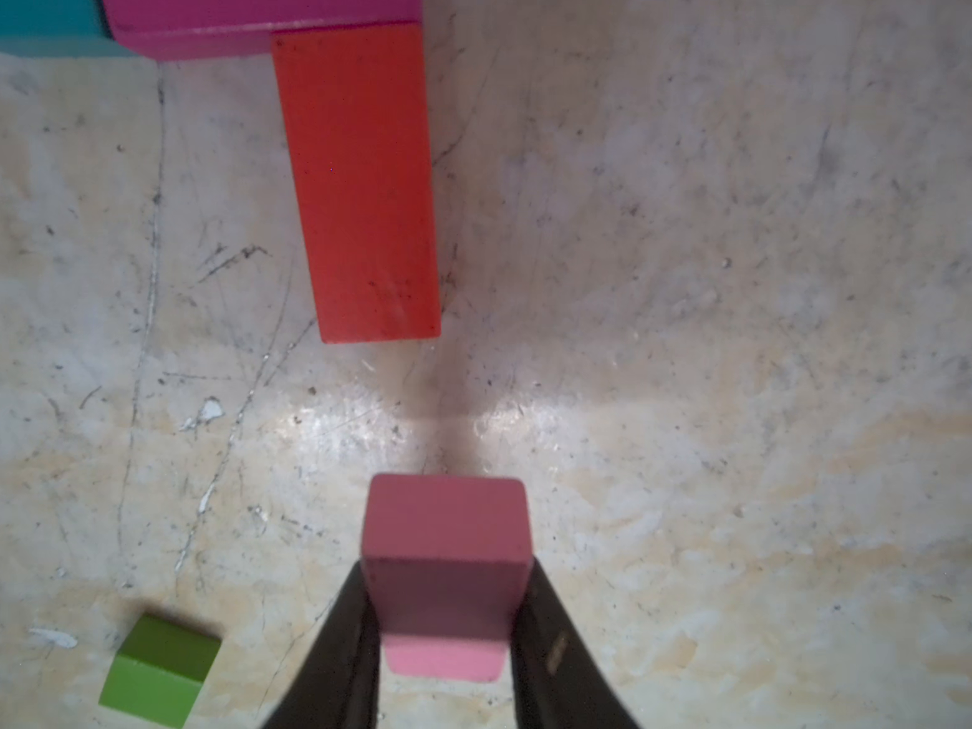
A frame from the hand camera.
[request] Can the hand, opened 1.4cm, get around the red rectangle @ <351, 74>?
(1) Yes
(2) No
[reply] 2
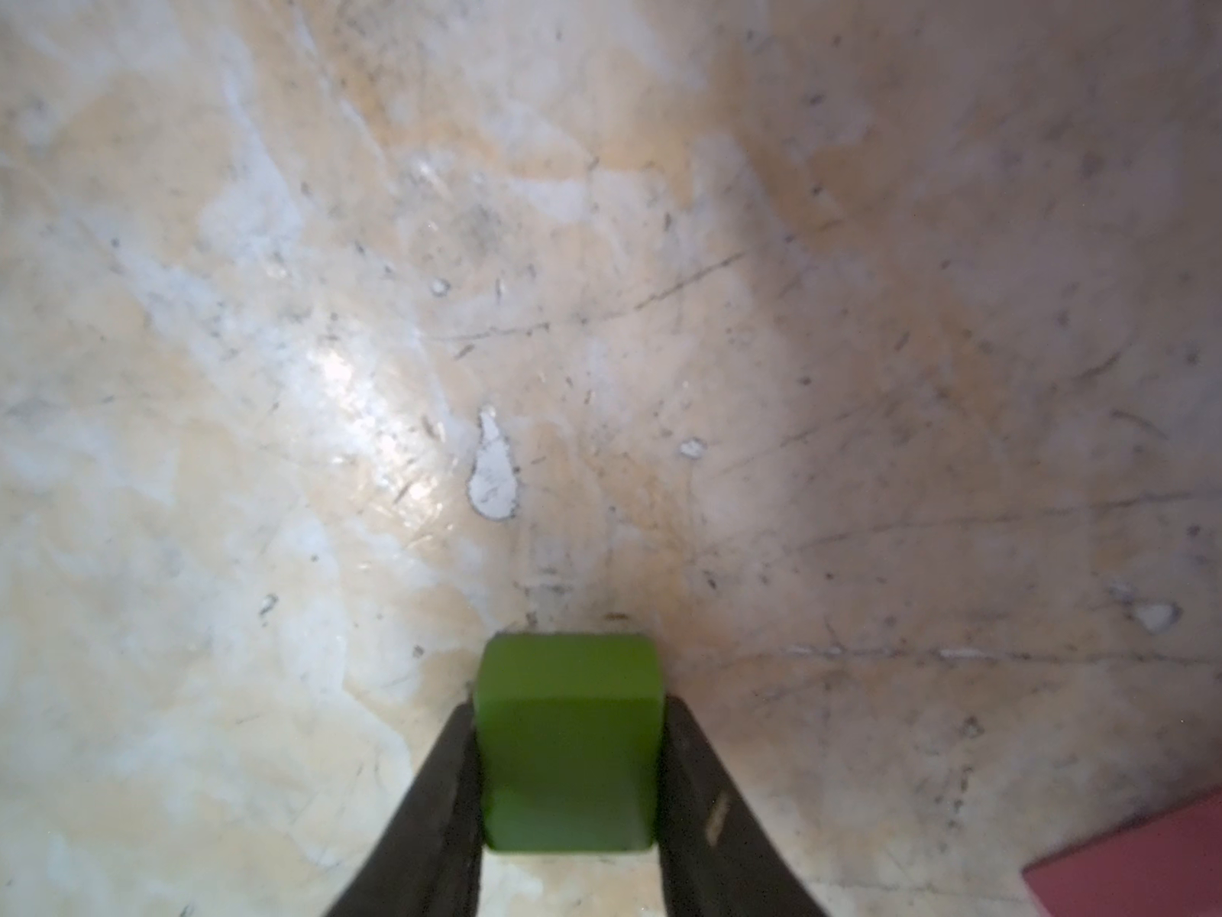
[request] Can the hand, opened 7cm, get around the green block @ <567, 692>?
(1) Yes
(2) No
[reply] 1
